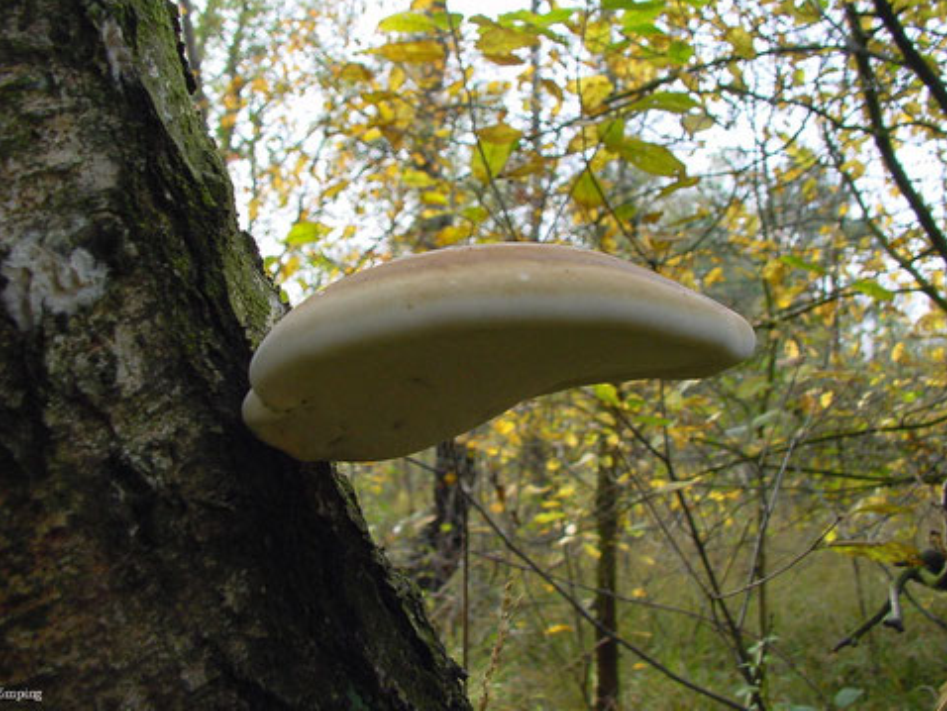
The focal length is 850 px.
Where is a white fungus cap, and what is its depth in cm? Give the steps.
Position in the image: (470, 347)
Opposite edges: (252, 383), (739, 315)
Apparent span = √((739 - 252)² + (383 - 315)²) = 492 px
Actual span ≈ 16.2 cm
Distance = focal length × actual span / apparent span = 850 × 16.2 / 492 = 28.0 cm
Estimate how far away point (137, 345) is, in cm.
31.6
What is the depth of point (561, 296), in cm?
26.1
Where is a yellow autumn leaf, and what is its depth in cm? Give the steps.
Position in the image: (411, 50)
Opposite edges: (367, 52), (442, 50)
Apparent span = √((442 - 367)² + (52 - 50)²) = 75 px
Actual span ≈ 5.1 cm
Distance = focal length × actual span / apparent span = 850 × 5.1 / 75 = 57.8 cm
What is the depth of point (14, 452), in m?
0.290
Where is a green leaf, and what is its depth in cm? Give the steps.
Position in the image: (420, 22)
Opposite edges: (379, 24), (460, 20)
Apparent span = √((460 - 379)² + (24 - 20)²) = 81 px
Actual span ≈ 5.3 cm
Distance = focal length × actual span / apparent span = 850 × 5.3 / 81 = 55.6 cm
